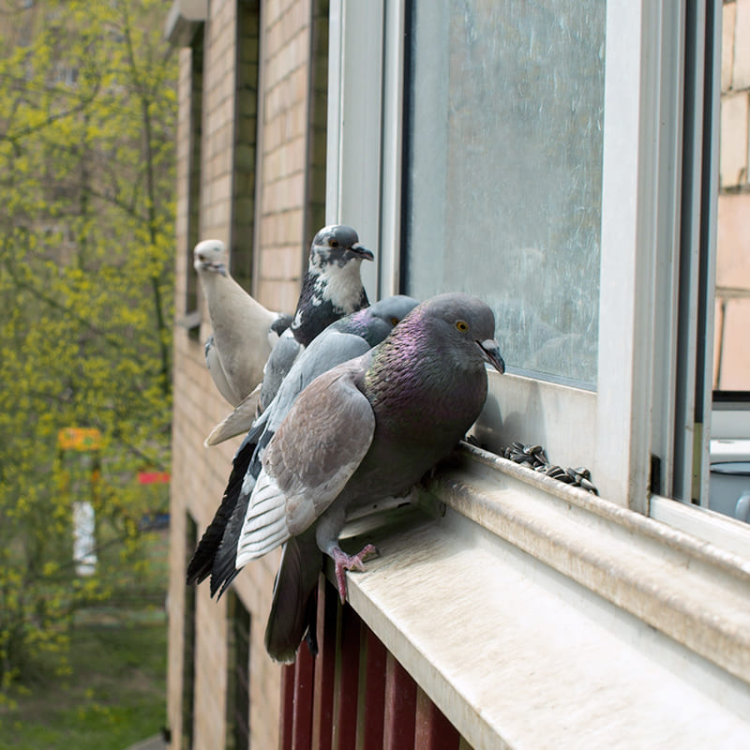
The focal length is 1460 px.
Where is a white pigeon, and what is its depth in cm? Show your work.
Location: (234, 326)
Opposite edges: (214, 240), (249, 392)
Size in pixels = √((249 − 214)² + (392 − 240)²) = 156 px
True size ≈ 18.0 cm
Distance from the camera = focal length × true size / size in pixels = 1460 × 18.0 / 156 = 168.5 cm
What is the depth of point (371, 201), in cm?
160.9
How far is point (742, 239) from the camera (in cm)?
200.9
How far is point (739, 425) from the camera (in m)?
1.61
